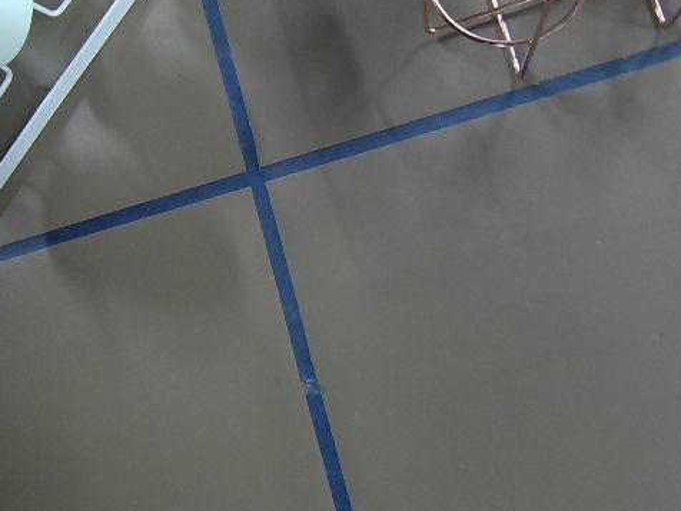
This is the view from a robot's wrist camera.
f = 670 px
Question: depth from camera for the spot at x=505, y=76
Roughly is fine. Spell it out.
Answer: Forty centimetres

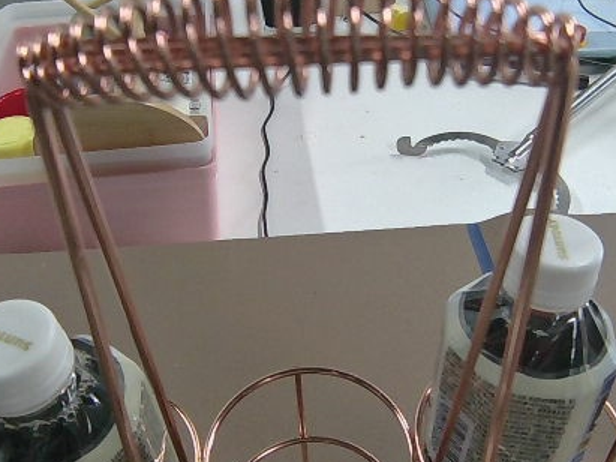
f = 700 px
Question: depth from camera for the spot at x=291, y=336
Roughly is fine. Spell it out.
Answer: Forty-seven centimetres

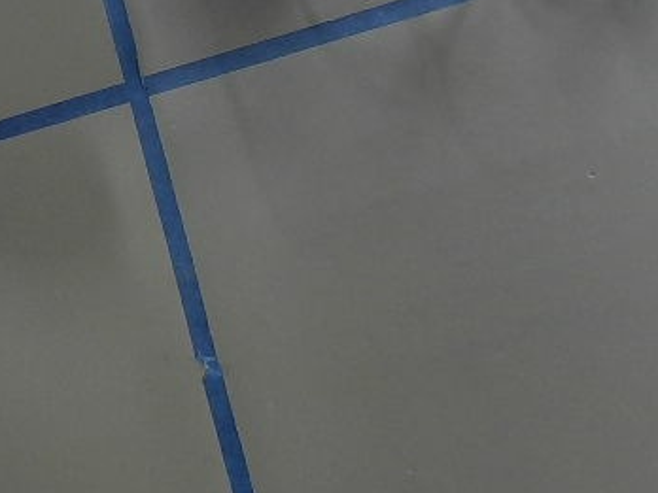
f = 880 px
Question: depth from camera for the spot at x=277, y=299
Roughly is fine. Spell it out.
Answer: Forty-one centimetres

